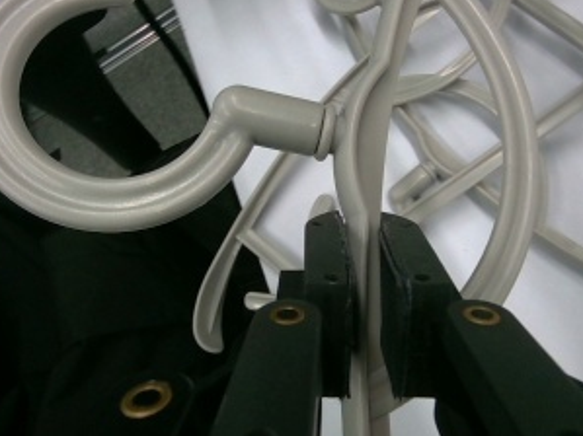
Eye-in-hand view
In camera coordinates, the spot at (82, 189) has a depth of 95 millimeters.
The distance from the spot at (357, 380) to the spot at (82, 189) is 73 millimeters.
From the spot at (357, 423) to the spot at (168, 61) it is 1360 millimeters.
